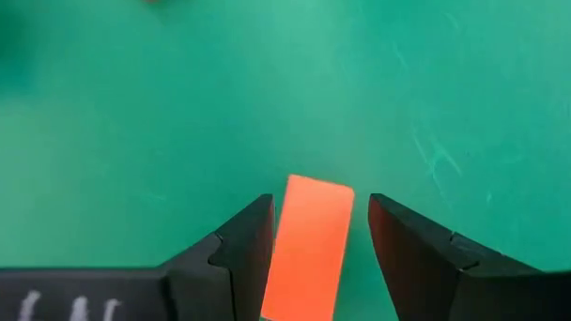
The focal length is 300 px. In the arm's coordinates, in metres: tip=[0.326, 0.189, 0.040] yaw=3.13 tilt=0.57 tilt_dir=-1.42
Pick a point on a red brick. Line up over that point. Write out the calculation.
Red brick: pixel (309, 236)
Where the gripper would land: (322, 207)
Gap right in the image ~ -0.006 m
Gap up in the image ~ -0.013 m
Image right, in the arm's axes = (cos(yaw), sin(yaw)) = (cos(3.13), sin(3.13)) = (-1.000, 0.012)
Image up, in the arm's axes = (-sin(yaw), cos(yaw)) = (-0.012, -1.000)
Move = gap right * image right + gap up * image up = -0.006 * (-1.000, 0.012) + (-0.013) * (-0.012, -1.000) = (0.006, 0.013) m
Goal = tip + move = (0.326, 0.189) + (0.006, 0.013) = (0.332, 0.202) m
Distance to move = sqrt(0.006**2 + 0.013**2) = 0.014 m
Lined up already (within 0.02 m)? 0.014 < 0.02, so yes
